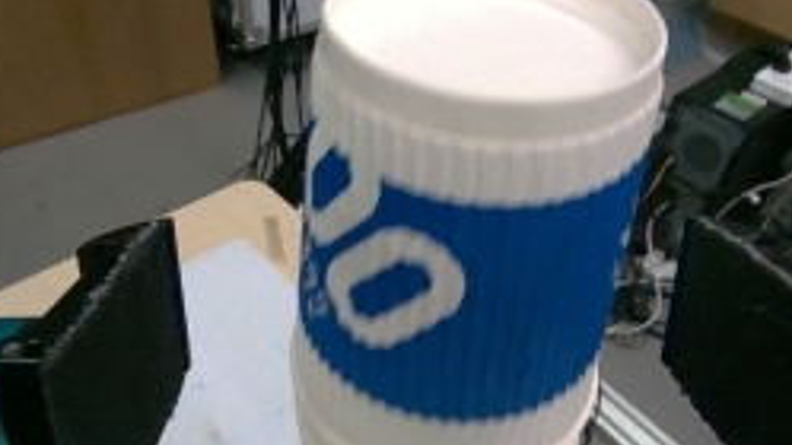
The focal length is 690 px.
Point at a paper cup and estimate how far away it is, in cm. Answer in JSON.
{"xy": [488, 65], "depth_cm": 10.5}
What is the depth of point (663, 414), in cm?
129.7
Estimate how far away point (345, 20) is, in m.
0.113
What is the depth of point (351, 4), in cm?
11.9
